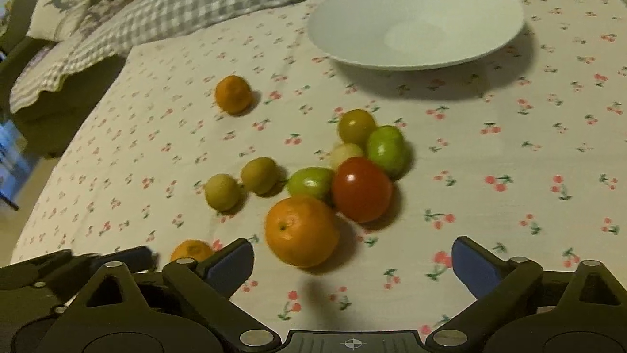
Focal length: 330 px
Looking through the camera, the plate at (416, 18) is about 341 millimetres away.
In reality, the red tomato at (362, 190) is 37 millimetres wide.
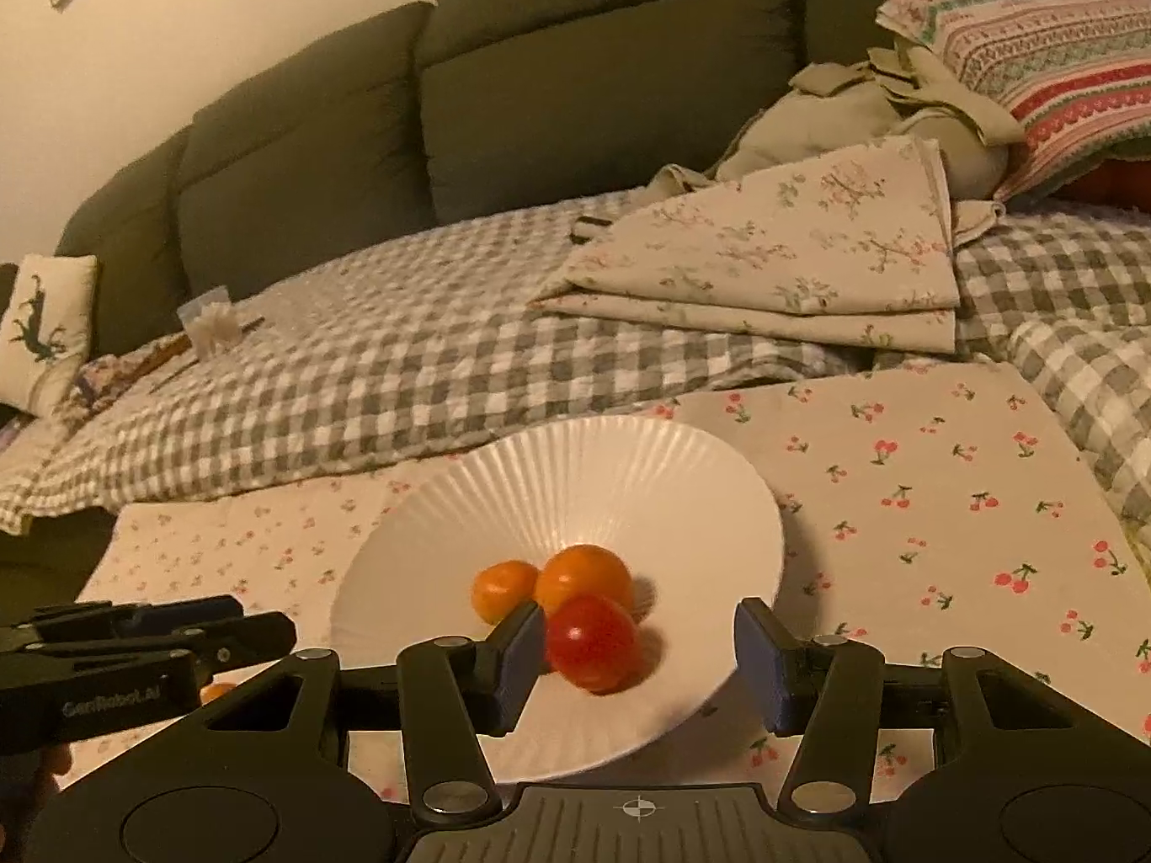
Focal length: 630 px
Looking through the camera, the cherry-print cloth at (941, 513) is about 270 millimetres away.
